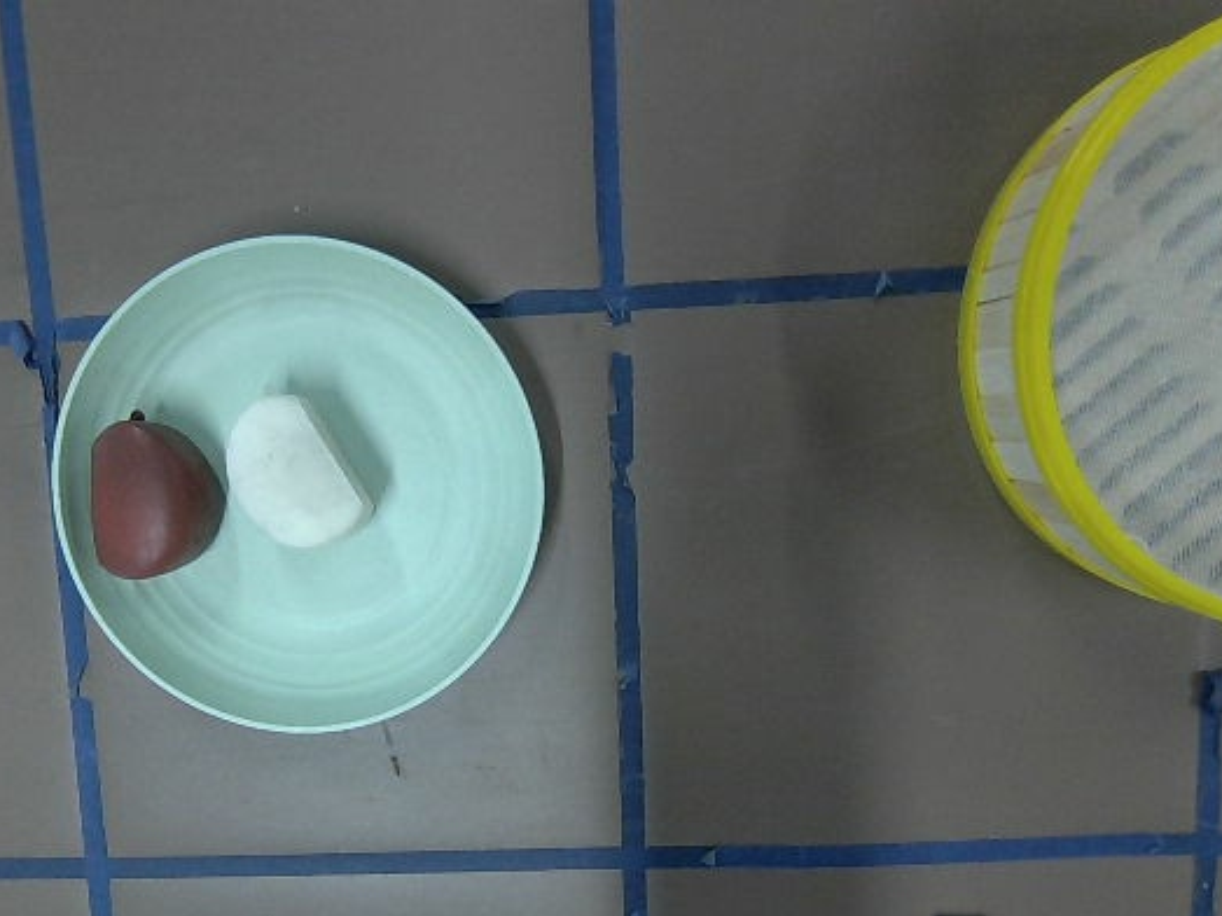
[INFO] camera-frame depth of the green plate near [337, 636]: 465 mm
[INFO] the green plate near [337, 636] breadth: 199 mm
